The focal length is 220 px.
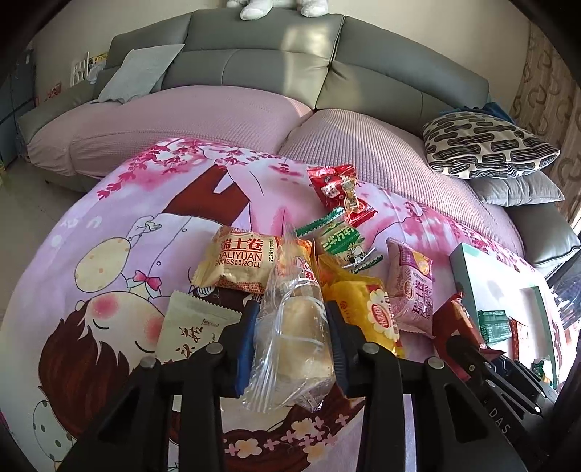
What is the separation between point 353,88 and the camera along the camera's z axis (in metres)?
0.671

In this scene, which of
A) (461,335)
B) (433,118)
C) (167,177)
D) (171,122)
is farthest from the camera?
(433,118)

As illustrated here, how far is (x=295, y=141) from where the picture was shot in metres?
0.448

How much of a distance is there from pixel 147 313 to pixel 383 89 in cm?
97.1

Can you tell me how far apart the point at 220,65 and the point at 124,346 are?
1026mm

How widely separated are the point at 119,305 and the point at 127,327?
0.020m

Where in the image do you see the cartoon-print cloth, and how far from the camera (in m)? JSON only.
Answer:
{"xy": [109, 261], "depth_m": 0.157}

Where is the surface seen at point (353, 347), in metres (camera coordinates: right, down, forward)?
(0.025, 0.038, 0.078)

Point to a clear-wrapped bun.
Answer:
(294, 338)

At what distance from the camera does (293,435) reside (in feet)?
0.382

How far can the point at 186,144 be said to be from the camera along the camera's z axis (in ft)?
1.052

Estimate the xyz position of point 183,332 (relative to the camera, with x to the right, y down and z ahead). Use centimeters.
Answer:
(-7.5, 5.8, 13.8)

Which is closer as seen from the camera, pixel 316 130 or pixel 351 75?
pixel 316 130

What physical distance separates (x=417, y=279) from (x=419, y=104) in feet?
2.796

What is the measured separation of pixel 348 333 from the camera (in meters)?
0.087

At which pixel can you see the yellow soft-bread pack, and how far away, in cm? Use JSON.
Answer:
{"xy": [367, 312], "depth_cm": 13.5}

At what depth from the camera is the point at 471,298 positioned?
0.613ft

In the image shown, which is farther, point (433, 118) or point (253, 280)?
point (433, 118)

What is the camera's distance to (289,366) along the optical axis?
0.090 meters

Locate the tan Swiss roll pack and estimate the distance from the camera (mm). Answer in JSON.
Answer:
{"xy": [238, 263], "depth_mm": 153}

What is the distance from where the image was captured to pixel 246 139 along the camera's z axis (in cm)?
41.1
